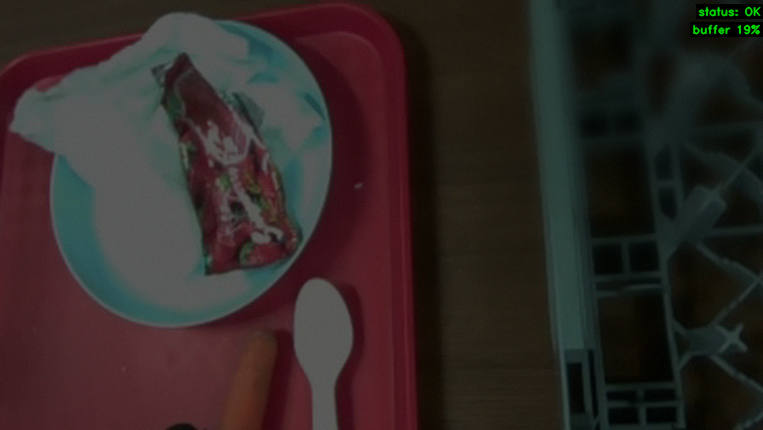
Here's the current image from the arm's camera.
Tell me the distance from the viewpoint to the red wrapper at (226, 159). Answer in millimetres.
388 mm from the camera.
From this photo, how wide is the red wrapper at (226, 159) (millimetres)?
Looks like 48 mm.
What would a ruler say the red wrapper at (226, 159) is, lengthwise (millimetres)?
About 114 mm, I think.
